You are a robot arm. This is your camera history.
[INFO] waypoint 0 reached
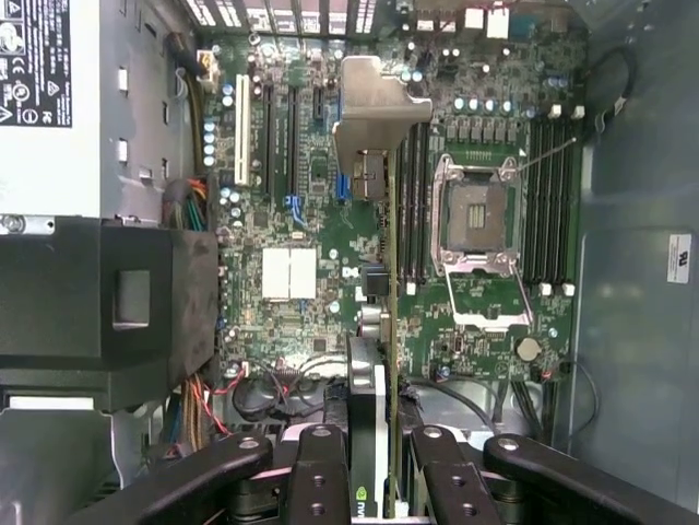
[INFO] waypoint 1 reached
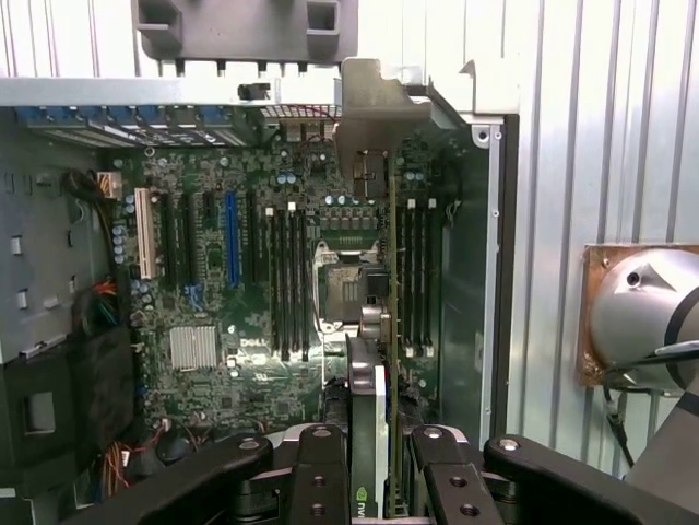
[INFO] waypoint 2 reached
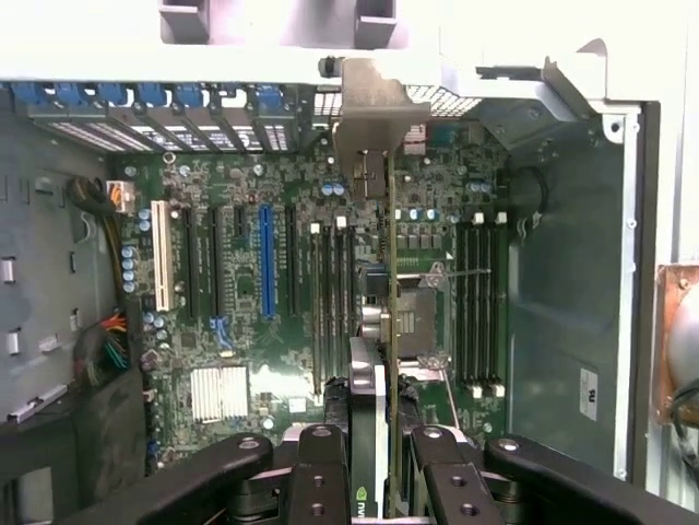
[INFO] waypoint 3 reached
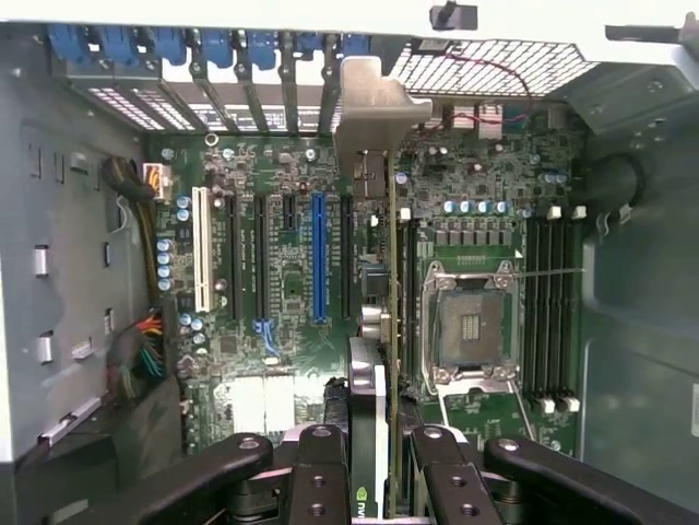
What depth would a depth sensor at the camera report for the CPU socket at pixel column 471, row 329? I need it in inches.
13.0 inches

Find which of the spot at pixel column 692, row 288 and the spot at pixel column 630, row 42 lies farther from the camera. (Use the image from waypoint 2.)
The spot at pixel column 692, row 288

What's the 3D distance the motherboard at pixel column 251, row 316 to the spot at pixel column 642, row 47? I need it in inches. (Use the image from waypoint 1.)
19.2 inches

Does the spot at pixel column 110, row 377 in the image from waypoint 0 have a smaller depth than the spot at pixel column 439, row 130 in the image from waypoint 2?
Yes

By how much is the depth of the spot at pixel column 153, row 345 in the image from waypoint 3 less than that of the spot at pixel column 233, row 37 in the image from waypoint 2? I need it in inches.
3.0 inches

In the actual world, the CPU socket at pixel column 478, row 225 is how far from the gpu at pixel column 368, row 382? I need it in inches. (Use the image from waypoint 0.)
10.5 inches

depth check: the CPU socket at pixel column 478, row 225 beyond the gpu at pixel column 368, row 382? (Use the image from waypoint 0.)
Yes

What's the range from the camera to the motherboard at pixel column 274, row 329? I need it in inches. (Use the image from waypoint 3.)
12.5 inches

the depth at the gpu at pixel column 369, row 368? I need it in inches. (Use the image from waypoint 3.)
5.3 inches

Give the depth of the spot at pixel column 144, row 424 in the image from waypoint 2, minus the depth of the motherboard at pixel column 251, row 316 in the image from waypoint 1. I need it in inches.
-4.1 inches

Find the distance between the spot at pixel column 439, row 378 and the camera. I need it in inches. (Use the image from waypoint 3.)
12.9 inches

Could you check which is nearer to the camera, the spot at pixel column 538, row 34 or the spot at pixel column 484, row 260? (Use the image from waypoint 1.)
The spot at pixel column 484, row 260

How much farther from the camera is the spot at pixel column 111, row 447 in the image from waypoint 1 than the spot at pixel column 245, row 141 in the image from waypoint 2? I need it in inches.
2.7 inches

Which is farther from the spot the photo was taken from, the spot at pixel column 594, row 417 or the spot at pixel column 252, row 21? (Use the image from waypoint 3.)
The spot at pixel column 594, row 417

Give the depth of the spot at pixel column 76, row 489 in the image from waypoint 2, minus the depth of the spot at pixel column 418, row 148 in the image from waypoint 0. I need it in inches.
-4.9 inches

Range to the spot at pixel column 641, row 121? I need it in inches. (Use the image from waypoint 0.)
11.8 inches

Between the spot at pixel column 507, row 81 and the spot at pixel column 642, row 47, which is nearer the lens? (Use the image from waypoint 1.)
The spot at pixel column 507, row 81

